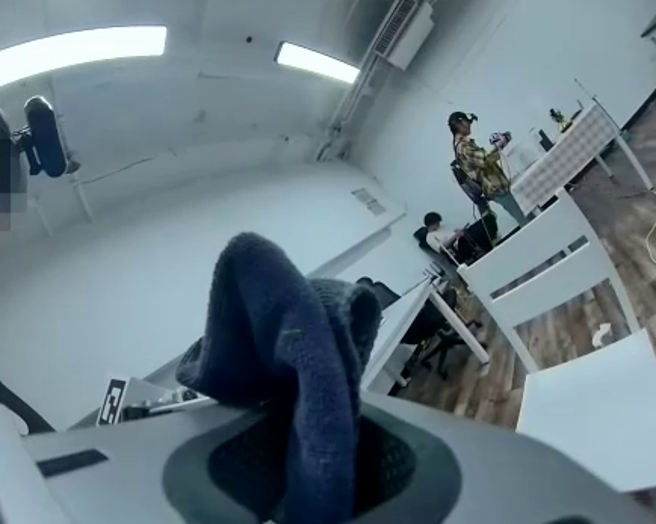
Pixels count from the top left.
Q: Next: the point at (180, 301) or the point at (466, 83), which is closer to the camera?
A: point at (180, 301)
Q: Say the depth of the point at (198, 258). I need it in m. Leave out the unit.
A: 1.83
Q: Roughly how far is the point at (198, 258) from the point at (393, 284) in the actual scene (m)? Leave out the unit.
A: 2.20
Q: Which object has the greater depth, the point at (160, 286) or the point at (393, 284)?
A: point at (393, 284)
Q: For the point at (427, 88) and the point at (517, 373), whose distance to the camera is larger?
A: point at (427, 88)
